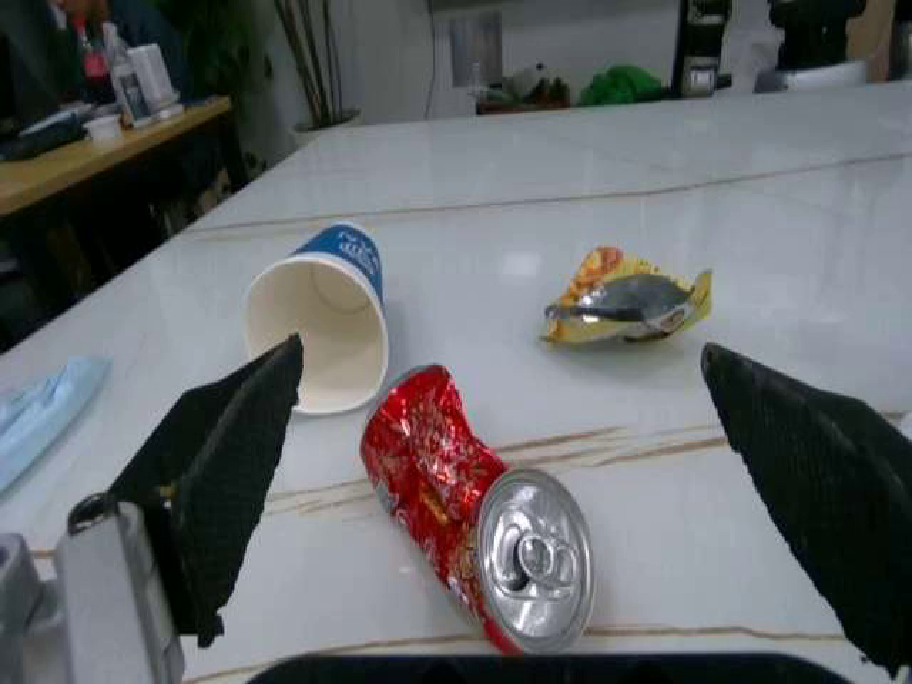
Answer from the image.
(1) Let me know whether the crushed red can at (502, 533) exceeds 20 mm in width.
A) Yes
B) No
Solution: A) Yes
